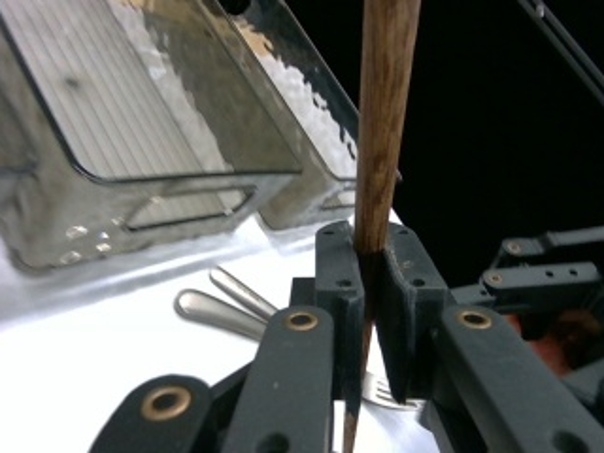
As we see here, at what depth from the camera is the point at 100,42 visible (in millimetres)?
329

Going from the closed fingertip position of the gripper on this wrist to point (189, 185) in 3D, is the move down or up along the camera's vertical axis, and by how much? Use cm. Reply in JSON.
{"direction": "up", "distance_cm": 2.7}

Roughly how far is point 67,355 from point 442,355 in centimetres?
18.3

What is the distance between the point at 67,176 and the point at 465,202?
112.4 centimetres

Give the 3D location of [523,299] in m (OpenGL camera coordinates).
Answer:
(0.096, -0.031, -0.170)

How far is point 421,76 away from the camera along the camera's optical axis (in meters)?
1.144

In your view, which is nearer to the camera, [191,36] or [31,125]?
[31,125]

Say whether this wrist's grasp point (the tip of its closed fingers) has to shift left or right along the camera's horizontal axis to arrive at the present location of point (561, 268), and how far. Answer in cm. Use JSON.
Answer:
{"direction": "right", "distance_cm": 9.6}

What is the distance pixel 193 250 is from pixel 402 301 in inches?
8.72

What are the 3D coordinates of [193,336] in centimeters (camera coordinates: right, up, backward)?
(-6.2, -6.4, -24.1)

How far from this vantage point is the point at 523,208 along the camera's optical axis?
105.1 centimetres

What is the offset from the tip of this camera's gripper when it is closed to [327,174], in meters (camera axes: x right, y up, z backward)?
(0.003, 0.046, -0.191)

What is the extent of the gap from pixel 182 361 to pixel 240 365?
39 millimetres

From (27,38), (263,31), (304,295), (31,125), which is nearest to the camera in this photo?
(304,295)

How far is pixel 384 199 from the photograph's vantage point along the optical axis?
0.278ft

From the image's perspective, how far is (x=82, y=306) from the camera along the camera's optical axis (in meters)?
0.208

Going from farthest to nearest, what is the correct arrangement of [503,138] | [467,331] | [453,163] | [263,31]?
1. [453,163]
2. [503,138]
3. [263,31]
4. [467,331]

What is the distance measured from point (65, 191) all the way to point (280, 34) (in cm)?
39.1

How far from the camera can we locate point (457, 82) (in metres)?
1.095

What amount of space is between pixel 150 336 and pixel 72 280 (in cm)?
4.8

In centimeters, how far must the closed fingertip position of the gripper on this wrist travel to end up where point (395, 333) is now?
3.4

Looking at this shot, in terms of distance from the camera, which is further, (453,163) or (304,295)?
(453,163)

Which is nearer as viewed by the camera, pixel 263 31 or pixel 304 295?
pixel 304 295

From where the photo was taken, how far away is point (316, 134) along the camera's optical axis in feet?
1.562

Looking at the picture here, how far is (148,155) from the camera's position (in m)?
0.296

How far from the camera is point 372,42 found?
0.066 metres

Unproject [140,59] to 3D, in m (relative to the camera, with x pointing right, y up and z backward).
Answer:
(-0.135, 0.141, -0.354)
